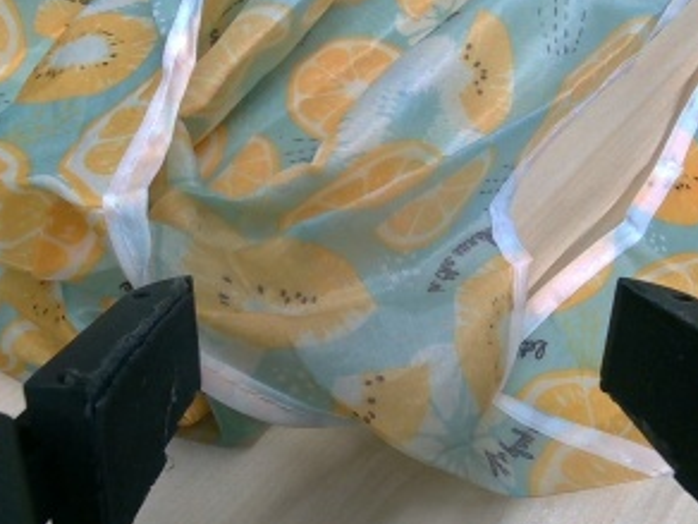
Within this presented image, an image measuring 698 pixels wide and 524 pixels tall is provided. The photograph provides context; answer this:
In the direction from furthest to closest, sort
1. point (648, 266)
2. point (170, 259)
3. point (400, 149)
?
point (648, 266) > point (400, 149) > point (170, 259)

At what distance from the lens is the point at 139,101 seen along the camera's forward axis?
114 mm

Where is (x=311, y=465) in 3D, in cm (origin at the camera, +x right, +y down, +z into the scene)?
(-1.0, 5.5, 14.0)

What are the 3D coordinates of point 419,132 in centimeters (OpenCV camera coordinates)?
(1.8, -3.2, 13.1)

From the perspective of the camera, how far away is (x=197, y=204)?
121mm

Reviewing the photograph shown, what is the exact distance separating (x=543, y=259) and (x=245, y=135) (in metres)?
0.11

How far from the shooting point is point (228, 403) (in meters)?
0.10

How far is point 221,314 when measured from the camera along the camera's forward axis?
0.10 metres

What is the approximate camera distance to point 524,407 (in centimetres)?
13.9

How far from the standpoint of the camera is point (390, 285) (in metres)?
0.13

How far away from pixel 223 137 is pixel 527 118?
4.03 inches

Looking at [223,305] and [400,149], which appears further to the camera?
[400,149]

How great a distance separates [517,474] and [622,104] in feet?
0.48

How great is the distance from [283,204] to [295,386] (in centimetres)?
4.3

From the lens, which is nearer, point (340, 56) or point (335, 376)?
point (335, 376)

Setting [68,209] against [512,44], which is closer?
[68,209]

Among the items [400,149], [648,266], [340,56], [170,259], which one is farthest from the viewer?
[340,56]

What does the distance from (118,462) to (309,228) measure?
0.227ft

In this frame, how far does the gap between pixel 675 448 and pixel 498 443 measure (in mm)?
52

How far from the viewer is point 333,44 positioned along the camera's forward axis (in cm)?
20.3

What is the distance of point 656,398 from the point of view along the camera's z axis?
8.4cm

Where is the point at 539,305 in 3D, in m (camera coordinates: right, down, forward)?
(0.057, 0.013, 0.154)

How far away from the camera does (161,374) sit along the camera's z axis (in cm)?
7.6
